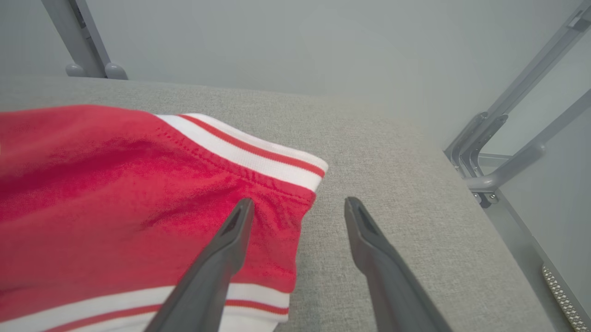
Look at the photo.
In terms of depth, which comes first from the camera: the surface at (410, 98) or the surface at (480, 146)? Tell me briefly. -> That's the surface at (410, 98).
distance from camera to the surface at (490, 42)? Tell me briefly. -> Approximately 48.1 centimetres.
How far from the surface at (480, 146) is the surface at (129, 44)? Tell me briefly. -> ~99.4 centimetres
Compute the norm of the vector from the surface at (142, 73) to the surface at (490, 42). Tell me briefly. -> I get 77.5 centimetres.
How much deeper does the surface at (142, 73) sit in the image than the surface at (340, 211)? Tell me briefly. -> Approximately 33.2 centimetres.
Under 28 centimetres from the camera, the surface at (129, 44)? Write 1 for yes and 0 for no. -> 0
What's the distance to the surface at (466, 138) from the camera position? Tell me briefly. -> Roughly 70.6 centimetres.
